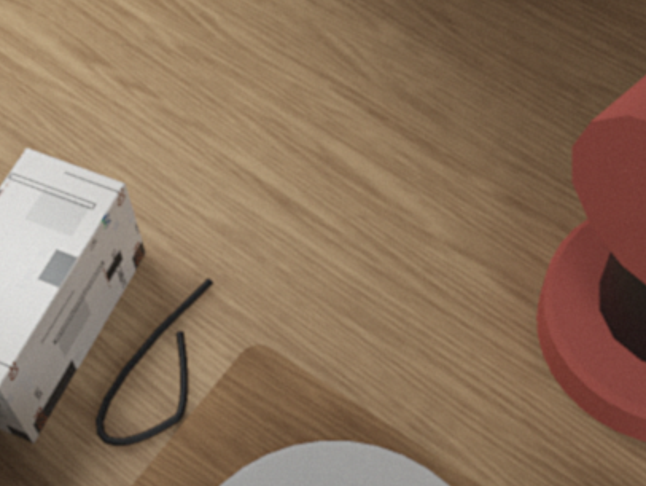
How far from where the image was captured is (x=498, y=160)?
0.733 m

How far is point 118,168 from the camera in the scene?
0.736m

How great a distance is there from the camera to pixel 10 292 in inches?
23.70

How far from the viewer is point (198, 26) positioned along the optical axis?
0.798m
